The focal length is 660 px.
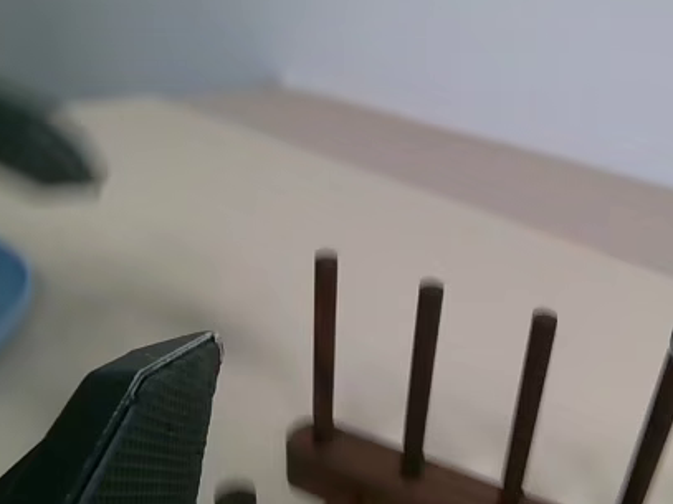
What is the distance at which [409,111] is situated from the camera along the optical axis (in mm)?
797

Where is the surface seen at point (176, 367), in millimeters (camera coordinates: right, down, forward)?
(-20, 14, 82)

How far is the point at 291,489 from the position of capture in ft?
0.768

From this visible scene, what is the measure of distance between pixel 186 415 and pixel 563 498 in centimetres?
18.5

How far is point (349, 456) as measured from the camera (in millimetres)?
230

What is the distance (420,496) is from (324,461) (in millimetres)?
37

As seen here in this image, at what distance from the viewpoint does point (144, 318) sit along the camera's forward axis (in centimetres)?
33.7

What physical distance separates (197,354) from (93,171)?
0.481 feet

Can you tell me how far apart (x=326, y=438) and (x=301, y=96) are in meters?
0.681

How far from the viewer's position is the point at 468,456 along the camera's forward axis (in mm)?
247

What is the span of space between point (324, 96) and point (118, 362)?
816 mm

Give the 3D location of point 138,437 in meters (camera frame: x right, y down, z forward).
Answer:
(-0.022, 0.020, 0.071)

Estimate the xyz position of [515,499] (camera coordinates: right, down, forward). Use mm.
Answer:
(59, 82, 205)

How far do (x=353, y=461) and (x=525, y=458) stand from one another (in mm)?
62

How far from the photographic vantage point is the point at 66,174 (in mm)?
217

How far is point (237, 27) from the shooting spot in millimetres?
945

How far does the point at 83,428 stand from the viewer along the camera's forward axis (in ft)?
0.224

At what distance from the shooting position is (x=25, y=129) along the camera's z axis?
0.723 ft
